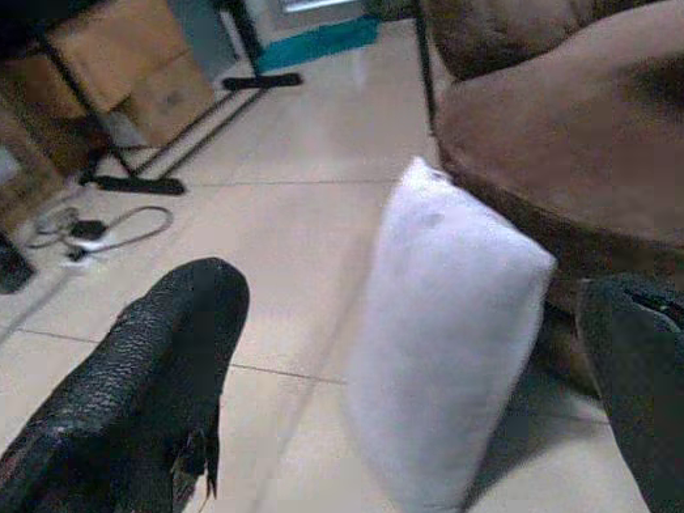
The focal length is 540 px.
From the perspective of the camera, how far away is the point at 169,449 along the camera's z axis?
71 millimetres

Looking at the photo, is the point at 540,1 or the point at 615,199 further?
the point at 540,1

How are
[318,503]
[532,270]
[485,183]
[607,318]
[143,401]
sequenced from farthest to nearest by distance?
[318,503] → [485,183] → [532,270] → [607,318] → [143,401]

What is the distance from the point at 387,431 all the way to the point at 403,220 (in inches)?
9.93

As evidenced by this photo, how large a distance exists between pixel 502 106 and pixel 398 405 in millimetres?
365

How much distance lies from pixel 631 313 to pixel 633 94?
52.5cm

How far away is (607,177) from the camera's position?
477mm

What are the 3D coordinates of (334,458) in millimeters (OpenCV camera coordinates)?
(-10, 291, 773)

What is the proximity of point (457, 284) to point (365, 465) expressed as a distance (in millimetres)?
359

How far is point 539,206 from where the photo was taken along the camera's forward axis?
1.709 feet

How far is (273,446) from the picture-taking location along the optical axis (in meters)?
0.821

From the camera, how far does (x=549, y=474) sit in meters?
0.662

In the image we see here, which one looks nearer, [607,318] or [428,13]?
[607,318]

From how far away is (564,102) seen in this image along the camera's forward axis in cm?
55.2

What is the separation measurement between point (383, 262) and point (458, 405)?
0.593ft

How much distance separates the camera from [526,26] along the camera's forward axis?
26.33 inches

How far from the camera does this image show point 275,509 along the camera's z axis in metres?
0.743

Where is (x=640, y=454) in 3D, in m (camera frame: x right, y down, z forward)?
(0.046, 0.030, 0.080)

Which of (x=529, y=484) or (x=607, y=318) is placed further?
(x=529, y=484)

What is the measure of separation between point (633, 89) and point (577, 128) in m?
0.070

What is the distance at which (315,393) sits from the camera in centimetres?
87.3

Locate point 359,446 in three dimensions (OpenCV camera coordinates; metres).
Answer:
(0.026, 0.274, 0.773)

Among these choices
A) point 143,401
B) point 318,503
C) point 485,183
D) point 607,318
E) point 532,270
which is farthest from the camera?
point 318,503
